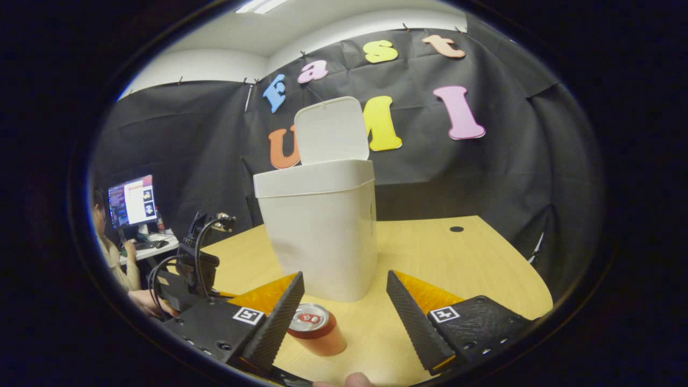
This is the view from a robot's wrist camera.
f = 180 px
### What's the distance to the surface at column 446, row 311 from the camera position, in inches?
2.3

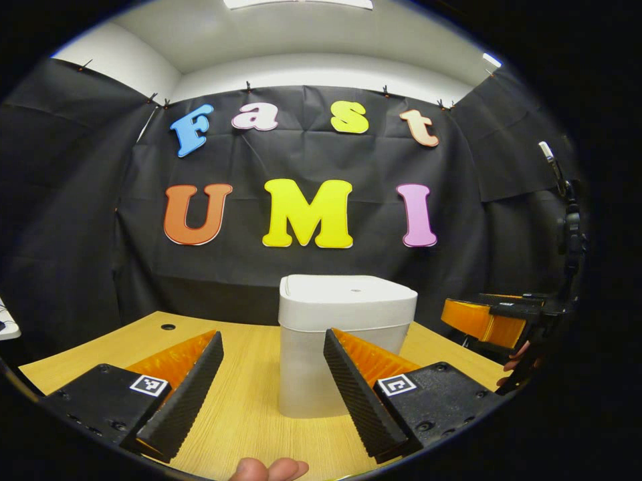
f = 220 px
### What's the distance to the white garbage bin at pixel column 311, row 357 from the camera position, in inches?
9.1

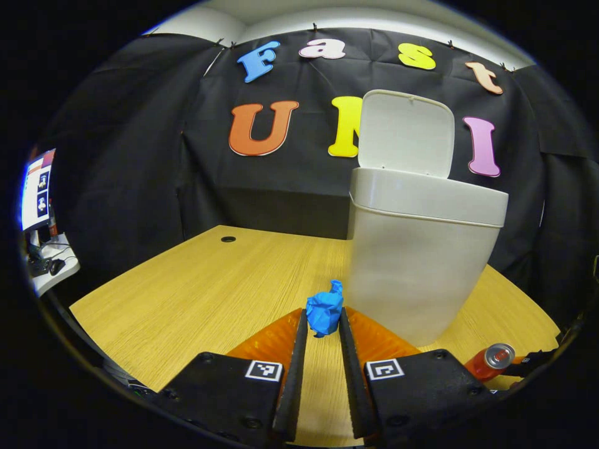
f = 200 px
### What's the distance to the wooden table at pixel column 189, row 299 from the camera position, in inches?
12.9

